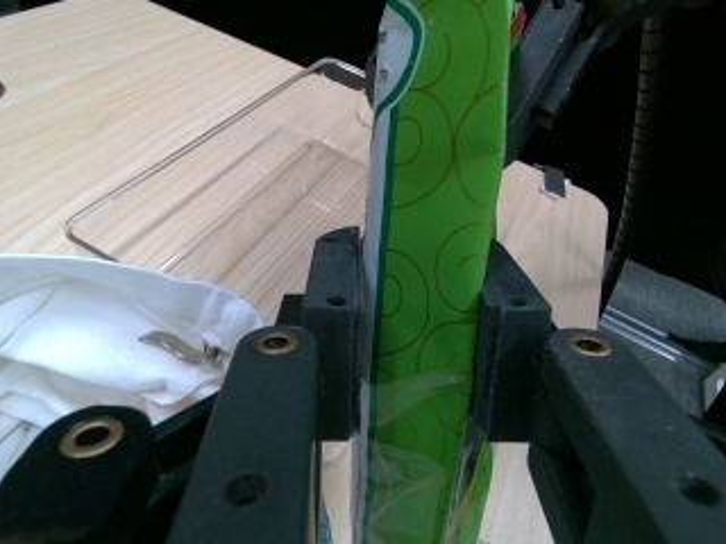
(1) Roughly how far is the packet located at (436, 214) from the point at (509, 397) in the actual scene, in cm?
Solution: 3.5 cm
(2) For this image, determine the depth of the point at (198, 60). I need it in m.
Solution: 0.494 m
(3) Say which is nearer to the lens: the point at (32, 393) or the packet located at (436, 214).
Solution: the packet located at (436, 214)
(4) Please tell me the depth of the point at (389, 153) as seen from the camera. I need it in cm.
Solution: 8.0 cm
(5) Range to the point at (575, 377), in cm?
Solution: 6.8 cm
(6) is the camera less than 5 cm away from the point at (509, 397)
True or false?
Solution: false
